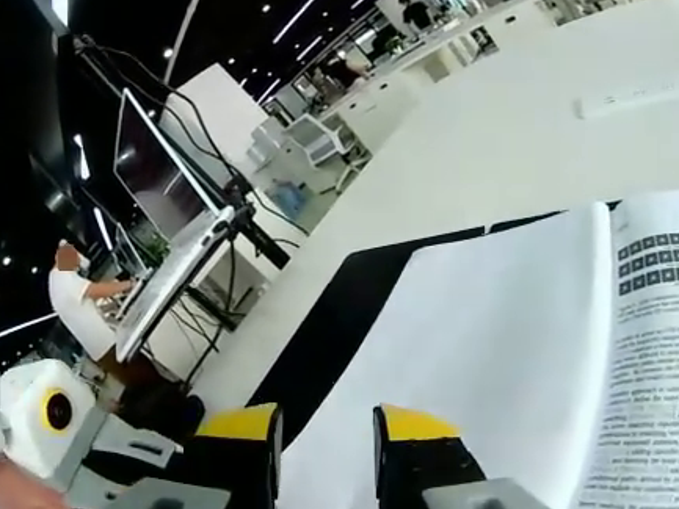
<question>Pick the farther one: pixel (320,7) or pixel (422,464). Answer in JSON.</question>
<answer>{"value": "pixel (320,7)"}</answer>
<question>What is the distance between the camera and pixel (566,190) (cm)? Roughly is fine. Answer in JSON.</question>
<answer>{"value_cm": 22}</answer>
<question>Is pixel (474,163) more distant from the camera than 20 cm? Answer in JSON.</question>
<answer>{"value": true}</answer>
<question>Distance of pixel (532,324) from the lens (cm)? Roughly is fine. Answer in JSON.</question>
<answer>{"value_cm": 16}</answer>
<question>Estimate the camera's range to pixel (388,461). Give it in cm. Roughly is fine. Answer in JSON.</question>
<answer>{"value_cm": 8}</answer>
